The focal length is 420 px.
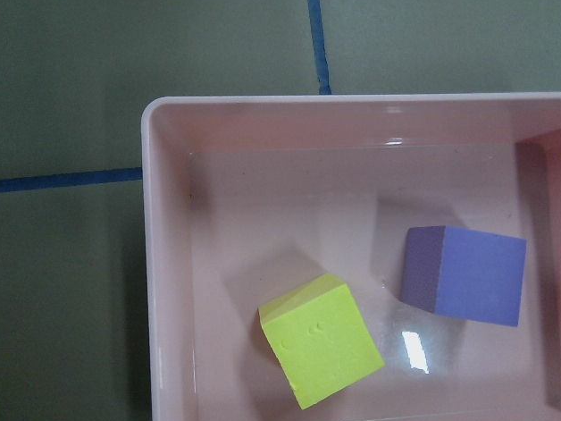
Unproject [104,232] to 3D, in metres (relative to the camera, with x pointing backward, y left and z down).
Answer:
(-0.326, 0.138, 0.018)

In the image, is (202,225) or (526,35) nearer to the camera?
(202,225)

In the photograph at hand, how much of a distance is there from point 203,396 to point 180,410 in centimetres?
5.4

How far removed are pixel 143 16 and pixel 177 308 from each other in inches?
9.27

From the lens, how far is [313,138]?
31.5 cm

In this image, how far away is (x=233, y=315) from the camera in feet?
1.08

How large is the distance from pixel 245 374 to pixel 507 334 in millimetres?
221

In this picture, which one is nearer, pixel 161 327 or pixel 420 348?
pixel 161 327

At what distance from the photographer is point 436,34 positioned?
360 mm

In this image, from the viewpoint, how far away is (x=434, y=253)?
11.64 inches

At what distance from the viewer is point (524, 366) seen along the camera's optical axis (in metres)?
0.35

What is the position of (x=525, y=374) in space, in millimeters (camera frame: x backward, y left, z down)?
(-346, -206, 137)

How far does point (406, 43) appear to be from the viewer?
357 millimetres

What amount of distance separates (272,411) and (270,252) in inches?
4.92

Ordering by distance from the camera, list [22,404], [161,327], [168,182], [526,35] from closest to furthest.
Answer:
[161,327]
[168,182]
[22,404]
[526,35]

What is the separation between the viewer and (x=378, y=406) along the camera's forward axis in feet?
1.10

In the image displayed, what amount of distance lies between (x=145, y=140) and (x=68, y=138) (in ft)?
0.43

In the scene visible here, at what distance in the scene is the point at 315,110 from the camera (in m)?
0.26

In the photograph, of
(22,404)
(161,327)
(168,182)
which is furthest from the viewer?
(22,404)

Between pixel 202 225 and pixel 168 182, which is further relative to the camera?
pixel 202 225

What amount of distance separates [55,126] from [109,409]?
0.23m

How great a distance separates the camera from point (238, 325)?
328 millimetres

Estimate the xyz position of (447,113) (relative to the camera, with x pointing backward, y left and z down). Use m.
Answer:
(-0.274, -0.111, -0.064)
